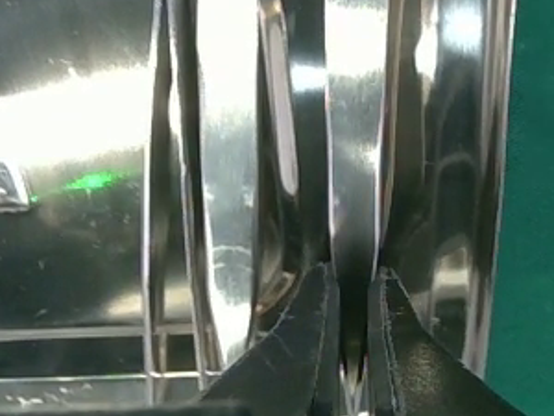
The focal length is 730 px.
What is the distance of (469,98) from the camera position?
12.0 centimetres

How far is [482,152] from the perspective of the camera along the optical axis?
12.5 cm

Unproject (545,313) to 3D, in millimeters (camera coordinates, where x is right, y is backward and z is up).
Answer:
(57, -149, -22)

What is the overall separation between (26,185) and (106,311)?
3.1 centimetres

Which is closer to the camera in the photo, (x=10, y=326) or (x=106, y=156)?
(x=106, y=156)

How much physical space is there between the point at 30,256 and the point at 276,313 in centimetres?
5.0

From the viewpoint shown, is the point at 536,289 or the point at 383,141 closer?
the point at 383,141

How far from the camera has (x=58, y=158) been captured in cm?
13.5

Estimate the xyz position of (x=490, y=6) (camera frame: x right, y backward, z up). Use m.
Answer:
(0.034, -0.112, 0.032)

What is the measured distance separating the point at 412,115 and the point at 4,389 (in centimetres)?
10.8

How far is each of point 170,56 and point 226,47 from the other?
0.012 m

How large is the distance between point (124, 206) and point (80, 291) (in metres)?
0.024

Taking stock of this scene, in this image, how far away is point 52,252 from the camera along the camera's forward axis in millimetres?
147

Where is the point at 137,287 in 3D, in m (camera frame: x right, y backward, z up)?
(-0.027, -0.149, -0.016)

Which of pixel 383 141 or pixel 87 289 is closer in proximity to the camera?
pixel 383 141

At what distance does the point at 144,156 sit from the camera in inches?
5.24

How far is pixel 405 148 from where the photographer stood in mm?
125

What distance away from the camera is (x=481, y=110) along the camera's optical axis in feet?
0.396

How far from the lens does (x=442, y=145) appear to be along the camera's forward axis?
4.91 inches

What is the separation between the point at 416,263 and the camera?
136 mm

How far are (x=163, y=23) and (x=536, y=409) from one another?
0.119 m
